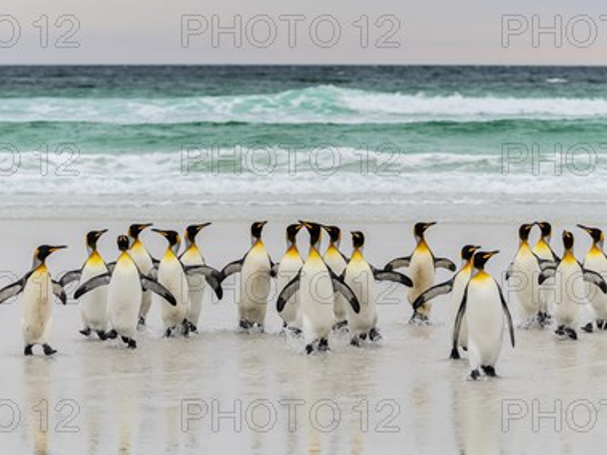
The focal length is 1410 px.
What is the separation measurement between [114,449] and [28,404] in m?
1.03

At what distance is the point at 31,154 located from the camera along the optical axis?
21717mm

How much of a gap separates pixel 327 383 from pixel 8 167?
1358cm

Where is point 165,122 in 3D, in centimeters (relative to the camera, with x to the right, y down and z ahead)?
(-274, -209, 2820)

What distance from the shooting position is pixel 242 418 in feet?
22.3

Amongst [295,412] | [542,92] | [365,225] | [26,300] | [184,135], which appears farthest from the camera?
[542,92]

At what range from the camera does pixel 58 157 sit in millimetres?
21535

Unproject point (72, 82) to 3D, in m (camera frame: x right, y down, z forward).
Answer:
(-6.65, -4.18, 40.86)

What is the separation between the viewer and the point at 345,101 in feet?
102

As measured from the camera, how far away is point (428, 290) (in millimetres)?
8789

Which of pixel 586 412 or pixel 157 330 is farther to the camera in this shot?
pixel 157 330

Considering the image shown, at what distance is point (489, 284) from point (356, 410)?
1.29m

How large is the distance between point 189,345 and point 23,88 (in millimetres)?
31741

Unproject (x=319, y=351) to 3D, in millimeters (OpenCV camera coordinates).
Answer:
(96, 739, 8428)

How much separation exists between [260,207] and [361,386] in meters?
8.00

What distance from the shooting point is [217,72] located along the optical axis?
4869 centimetres

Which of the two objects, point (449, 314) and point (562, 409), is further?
point (449, 314)

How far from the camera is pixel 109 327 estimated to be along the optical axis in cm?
875

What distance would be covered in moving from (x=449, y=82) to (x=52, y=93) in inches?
462

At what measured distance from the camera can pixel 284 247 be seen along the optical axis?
1228 centimetres

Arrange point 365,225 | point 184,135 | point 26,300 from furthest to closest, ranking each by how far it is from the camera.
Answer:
point 184,135, point 365,225, point 26,300

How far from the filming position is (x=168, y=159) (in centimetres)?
2142

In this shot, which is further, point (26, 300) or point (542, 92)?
point (542, 92)
